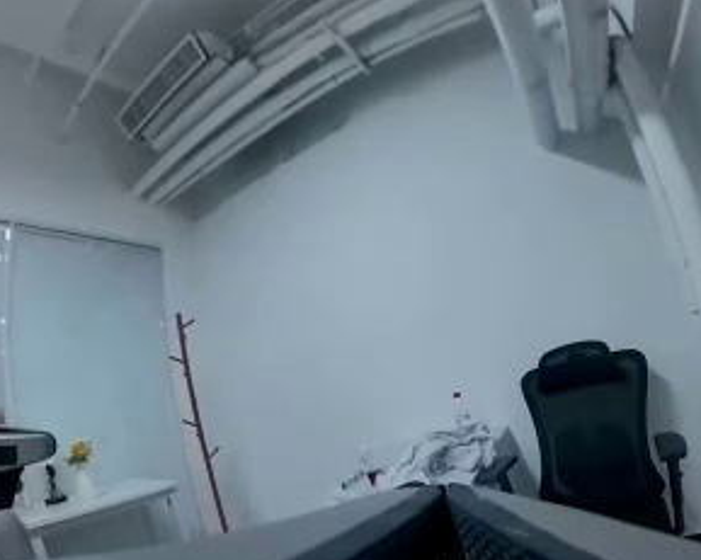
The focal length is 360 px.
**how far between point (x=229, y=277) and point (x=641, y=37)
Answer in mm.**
2542 mm.

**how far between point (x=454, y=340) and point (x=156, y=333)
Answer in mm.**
1977 mm.

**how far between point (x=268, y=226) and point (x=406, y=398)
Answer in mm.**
1375 mm.

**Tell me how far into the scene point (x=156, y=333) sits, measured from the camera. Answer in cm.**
244.3 cm.

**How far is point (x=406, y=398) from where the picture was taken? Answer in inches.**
66.6 in.

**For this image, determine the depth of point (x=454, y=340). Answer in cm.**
158.1 cm.

